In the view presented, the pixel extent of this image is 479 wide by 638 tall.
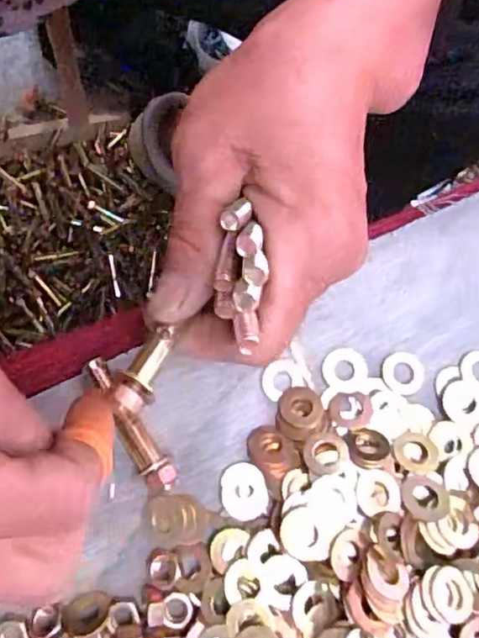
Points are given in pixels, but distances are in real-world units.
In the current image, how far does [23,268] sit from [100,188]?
0.12m

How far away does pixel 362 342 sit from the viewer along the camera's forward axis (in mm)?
253

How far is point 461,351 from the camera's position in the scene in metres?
0.26

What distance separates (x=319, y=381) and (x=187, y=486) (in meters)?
0.07

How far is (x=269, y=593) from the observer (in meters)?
0.23

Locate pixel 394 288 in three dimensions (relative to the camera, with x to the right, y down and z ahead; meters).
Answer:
(0.063, -0.015, 0.257)

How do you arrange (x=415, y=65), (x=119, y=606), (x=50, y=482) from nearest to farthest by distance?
1. (x=50, y=482)
2. (x=415, y=65)
3. (x=119, y=606)

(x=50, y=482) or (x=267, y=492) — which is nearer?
(x=50, y=482)

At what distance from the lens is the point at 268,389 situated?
24.9cm

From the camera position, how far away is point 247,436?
243 mm

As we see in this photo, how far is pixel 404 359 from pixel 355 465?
0.05m

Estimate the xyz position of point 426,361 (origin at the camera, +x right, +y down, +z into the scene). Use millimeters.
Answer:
(74, 15, 256)

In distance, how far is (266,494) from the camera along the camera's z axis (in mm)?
236

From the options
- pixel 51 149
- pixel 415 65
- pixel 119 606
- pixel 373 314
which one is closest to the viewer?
pixel 415 65

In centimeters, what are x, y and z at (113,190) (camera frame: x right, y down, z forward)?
(-14.3, -14.7, 64.8)

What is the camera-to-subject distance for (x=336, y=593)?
227mm

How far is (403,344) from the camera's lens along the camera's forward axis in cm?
25.3

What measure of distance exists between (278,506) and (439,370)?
0.09m

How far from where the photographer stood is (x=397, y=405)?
25.0 centimetres

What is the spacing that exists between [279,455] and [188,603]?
0.202 ft

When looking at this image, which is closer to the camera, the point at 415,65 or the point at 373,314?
the point at 415,65

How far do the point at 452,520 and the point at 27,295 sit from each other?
49.3 centimetres

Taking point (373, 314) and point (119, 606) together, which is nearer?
point (119, 606)
